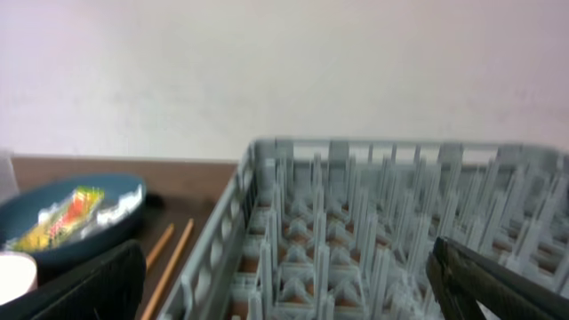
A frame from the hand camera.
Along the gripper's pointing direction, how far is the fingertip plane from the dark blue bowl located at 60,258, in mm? 182 mm more.
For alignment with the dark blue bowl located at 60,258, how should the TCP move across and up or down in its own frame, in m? To center the dark blue bowl located at 60,258 on the tool axis, the gripper moves 0.261 m to the left and 0.173 m down.
